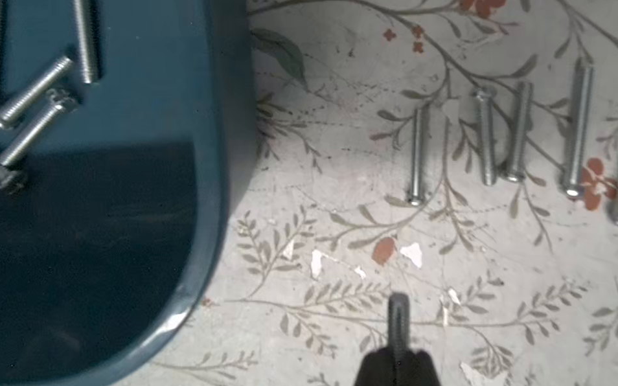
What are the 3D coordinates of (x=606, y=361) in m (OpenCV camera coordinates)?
(0.117, 0.063, 0.160)

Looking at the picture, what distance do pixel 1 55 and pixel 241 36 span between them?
0.308ft

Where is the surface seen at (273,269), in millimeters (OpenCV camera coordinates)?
(-11, 26, 179)

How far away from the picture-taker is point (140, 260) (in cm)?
18.3

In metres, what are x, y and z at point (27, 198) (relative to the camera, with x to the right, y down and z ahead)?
(-0.099, 0.000, 0.188)

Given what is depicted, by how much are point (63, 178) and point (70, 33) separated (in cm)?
4.9

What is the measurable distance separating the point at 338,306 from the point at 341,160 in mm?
53

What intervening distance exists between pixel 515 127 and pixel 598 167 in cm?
3.6

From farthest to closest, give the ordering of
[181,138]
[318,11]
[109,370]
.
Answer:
[181,138] → [318,11] → [109,370]

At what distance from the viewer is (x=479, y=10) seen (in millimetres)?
137

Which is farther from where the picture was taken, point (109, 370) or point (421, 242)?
point (421, 242)

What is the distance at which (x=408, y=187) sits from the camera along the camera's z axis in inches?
6.26

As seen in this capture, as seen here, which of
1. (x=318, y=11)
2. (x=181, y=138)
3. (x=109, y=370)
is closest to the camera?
(x=109, y=370)

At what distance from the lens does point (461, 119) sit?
0.487 ft

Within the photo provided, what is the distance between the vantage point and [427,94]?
149mm

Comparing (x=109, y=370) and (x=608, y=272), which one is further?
(x=608, y=272)

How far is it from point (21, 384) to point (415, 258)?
0.114 m

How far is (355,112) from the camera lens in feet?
0.512

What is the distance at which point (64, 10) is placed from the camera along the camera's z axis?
16.7cm

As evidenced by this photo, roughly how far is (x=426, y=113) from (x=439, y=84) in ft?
0.036

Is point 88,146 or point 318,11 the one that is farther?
point 88,146

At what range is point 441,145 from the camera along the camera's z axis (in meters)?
0.152

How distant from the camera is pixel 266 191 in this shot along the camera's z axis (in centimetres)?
17.1
